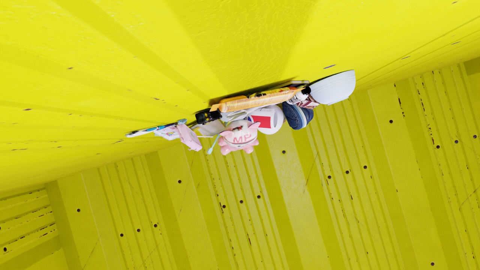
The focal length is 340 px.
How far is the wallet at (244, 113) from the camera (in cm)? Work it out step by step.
Opposite edges: (225, 115), (262, 106)
Actual size across the line of sight ≈ 10.8 cm
Apparent size = √((262 - 225)² + (115 - 106)²) = 38 px
Distance from the camera = focal length × actual size / apparent size = 340 × 10.8 / 38 = 96.6 cm
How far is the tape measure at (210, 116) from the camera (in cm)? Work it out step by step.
Opposite edges: (196, 119), (220, 113)
Actual size across the line of sight ≈ 7.1 cm
Apparent size = √((220 - 196)² + (119 - 113)²) = 25 px
Distance from the camera = focal length × actual size / apparent size = 340 × 7.1 / 25 = 96.6 cm
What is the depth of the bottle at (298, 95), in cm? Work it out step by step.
Opposite edges: (289, 104), (310, 88)
Actual size across the line of sight ≈ 7.5 cm
Apparent size = √((310 - 289)² + (104 - 88)²) = 26 px
Distance from the camera = focal length × actual size / apparent size = 340 × 7.5 / 26 = 98.1 cm
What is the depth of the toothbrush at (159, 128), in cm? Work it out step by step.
Opposite edges: (125, 136), (187, 120)
Actual size across the line of sight ≈ 18.5 cm
Apparent size = √((187 - 125)² + (136 - 120)²) = 64 px
Distance from the camera = focal length × actual size / apparent size = 340 × 18.5 / 64 = 98.3 cm
